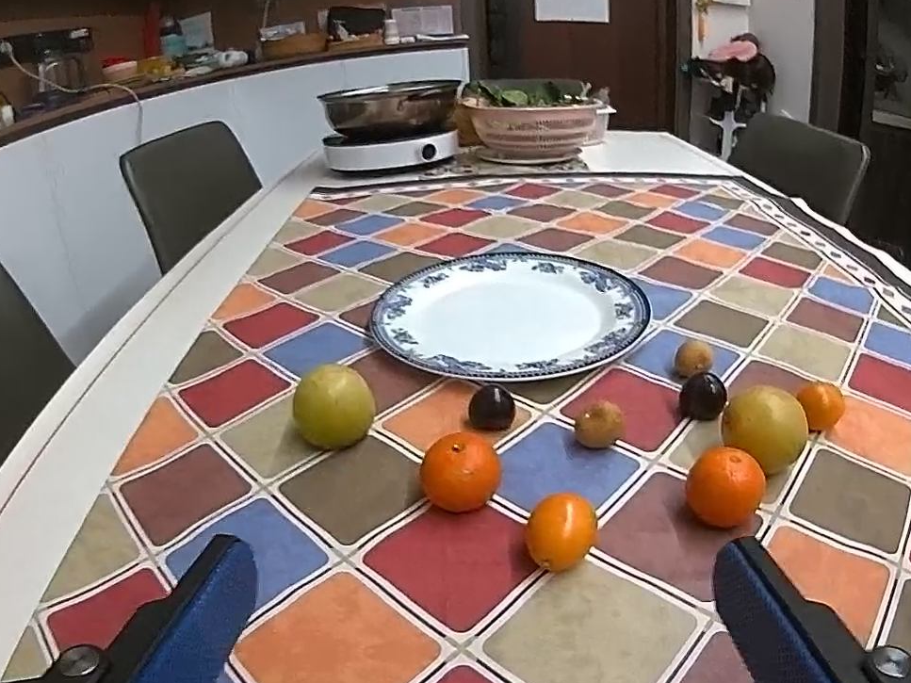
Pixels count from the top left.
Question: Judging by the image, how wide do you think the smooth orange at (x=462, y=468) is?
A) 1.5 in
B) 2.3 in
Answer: A

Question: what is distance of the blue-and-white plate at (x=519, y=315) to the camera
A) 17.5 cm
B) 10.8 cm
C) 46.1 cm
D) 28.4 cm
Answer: C

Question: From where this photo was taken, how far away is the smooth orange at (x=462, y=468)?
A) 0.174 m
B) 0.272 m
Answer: B

